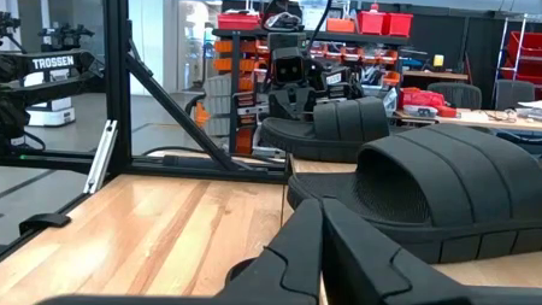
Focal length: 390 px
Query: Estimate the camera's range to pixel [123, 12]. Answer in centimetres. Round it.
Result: around 67 centimetres
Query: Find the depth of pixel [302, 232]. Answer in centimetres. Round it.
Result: around 8 centimetres
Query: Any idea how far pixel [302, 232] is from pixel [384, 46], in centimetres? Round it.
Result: around 219 centimetres
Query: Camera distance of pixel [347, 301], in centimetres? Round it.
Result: around 8 centimetres
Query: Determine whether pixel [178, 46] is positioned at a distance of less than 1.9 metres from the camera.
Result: no
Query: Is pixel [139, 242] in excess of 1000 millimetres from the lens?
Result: no
